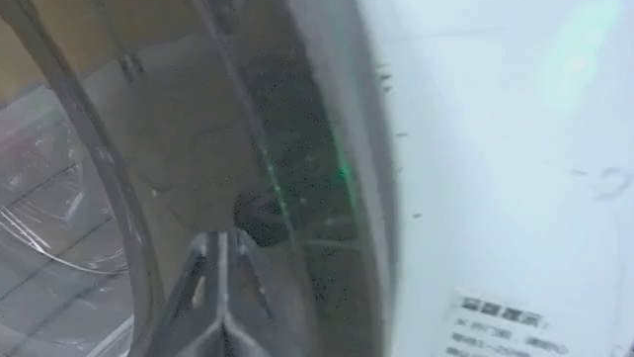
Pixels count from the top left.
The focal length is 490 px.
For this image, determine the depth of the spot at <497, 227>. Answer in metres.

I'd say 0.137m.

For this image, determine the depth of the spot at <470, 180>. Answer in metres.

I'd say 0.133m.

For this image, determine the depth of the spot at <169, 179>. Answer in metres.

I'd say 0.113m.

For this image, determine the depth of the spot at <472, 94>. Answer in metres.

I'd say 0.122m.

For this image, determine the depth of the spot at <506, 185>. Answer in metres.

I'd say 0.130m.

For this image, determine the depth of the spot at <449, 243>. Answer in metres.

I'd say 0.144m.

